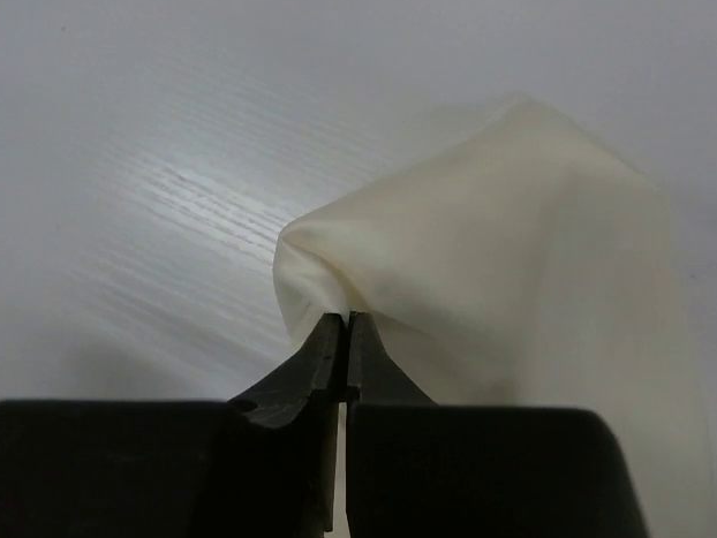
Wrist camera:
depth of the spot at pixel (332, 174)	179 millimeters.
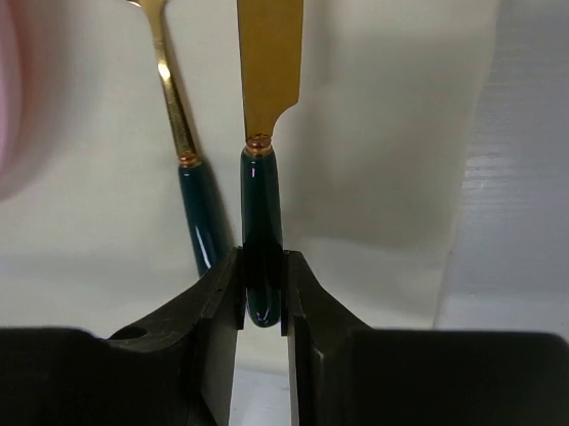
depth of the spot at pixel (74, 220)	184 millimeters.
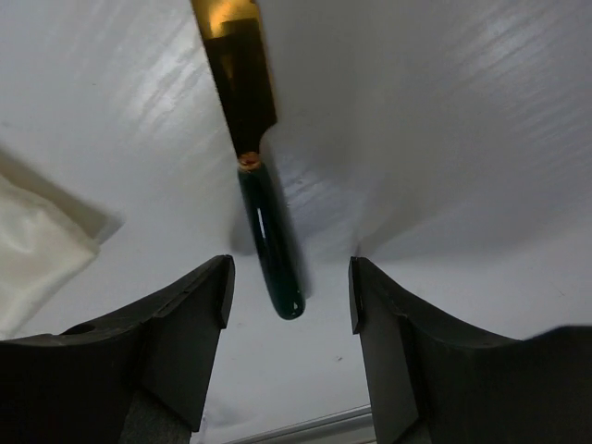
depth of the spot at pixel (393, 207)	133 millimeters.
